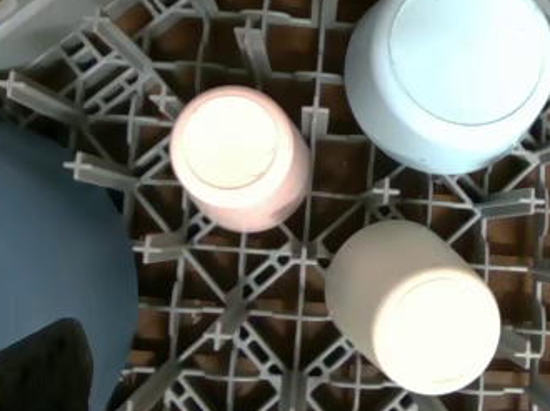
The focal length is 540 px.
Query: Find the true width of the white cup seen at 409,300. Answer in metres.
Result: 0.058 metres.
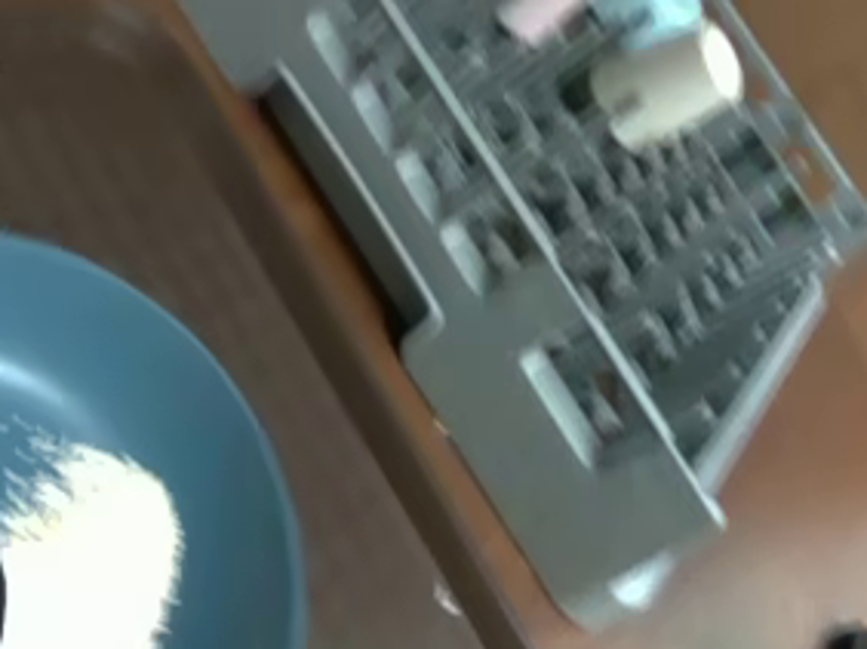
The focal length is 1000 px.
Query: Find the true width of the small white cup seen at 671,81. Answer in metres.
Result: 0.066 metres.
